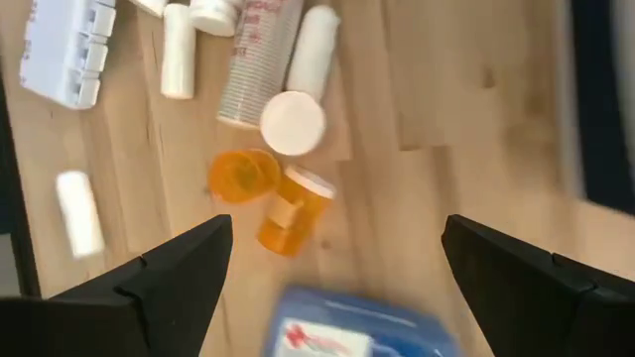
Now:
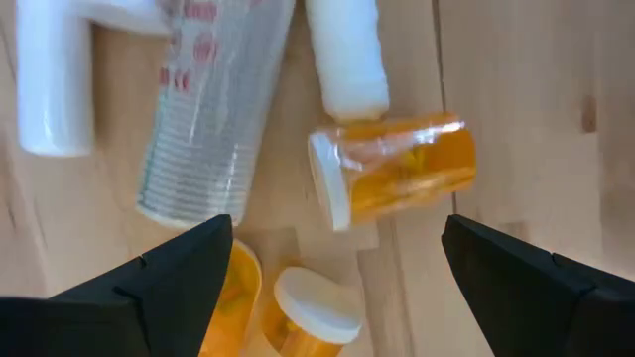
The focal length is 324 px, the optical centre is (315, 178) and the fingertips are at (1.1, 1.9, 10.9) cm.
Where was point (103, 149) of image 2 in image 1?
[197, 98]
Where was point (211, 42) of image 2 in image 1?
[257, 33]
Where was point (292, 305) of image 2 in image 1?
[295, 175]
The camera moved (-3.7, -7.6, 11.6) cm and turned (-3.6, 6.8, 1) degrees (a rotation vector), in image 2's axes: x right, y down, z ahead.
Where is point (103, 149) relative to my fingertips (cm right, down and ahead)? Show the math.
In image 1: (197, 98)
Lens distortion: small
With the camera's turn undone = (197, 98) rotated by (3.6, -6.8, -1) degrees = (147, 74)
Shift in y = 74 − 149 = -75 px
Pixels from centre = 74 − 178 = -104 px
Depth = (focal length × move down − pixels from centre × move ahead) / shift = (324 × (-7.6) − (-104) × 11.6) / (-75) = (-2462.4 − (-1206.4)) / (-75) = -1256 / (-75) = 16.7 cm
Right of the camera = (x − centre x) × depth / focal length = (103 − 315) × 16.7 / 324 = -10.9 cm
Down from the camera = (y − centre y) × depth / focal length = (149 − 178) × 16.7 / 324 = -1.5 cm
Offset = (right, down, depth) − fingertips = (-10.9, -1.5, 16.7) − (1.1, 1.9, 10.9) = (-12.0, -3.4, 5.8) cm
Is that point where the fingertips would close? no
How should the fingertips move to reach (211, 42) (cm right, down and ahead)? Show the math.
In image 1: (257, 33)
Lens distortion: small
With the camera's turn undone = (257, 33) rotated by (3.6, -6.8, -1) degrees = (211, 4)
Shift in y = 4 − 42 = -38 px
Pixels from centre = 4 − 178 = -174 px
Depth = (focal length × move down − pixels from centre × move ahead) / shift = (324 × (-7.6) − (-174) × 11.6) / (-38) = (-2462.4 − (-2018.4)) / (-38) = -444 / (-38) = 11.7 cm
Right of the camera = (x − centre x) × depth / focal length = (211 − 315) × 11.7 / 324 = -3.8 cm
Down from the camera = (y − centre y) × depth / focal length = (42 − 178) × 11.7 / 324 = -4.9 cm
Offset = (right, down, depth) − fingertips = (-3.8, -4.9, 11.7) − (1.1, 1.9, 10.9) = (-4.9, -6.8, 0.8) cm
Is that point where the fingertips would close? no
